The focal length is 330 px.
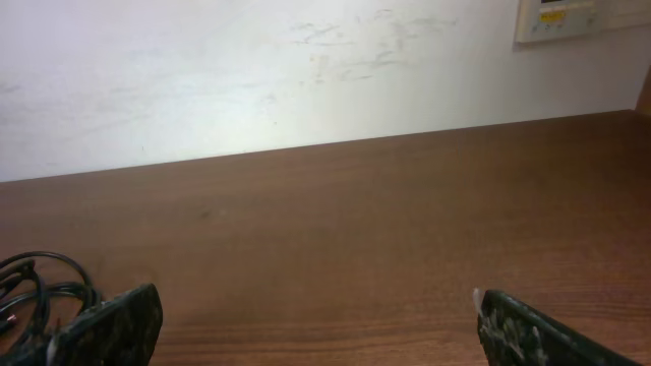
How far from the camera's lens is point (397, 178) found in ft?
1.59

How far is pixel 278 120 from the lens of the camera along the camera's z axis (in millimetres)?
607

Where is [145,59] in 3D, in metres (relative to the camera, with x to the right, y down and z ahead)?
(-0.297, -0.207, 0.552)

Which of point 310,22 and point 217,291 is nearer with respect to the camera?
point 217,291

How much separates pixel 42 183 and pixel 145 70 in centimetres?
31.3

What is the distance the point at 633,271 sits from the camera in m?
0.29

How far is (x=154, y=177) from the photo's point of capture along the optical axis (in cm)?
59.3

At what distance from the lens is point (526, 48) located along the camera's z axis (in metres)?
0.55

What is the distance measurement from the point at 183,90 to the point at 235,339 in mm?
451

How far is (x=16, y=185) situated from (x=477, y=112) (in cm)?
89.3

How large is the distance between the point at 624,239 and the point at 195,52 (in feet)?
2.04

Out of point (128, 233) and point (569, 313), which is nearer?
point (569, 313)

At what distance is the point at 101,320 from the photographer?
70 mm

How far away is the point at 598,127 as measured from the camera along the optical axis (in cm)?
54.8

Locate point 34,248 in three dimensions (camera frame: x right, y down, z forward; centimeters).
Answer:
(-39.0, 9.0, 44.2)

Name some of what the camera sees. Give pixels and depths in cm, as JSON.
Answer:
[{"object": "white wall panel", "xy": [565, 18], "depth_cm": 51.4}]

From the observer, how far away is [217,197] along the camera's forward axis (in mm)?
499

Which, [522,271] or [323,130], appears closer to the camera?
[522,271]
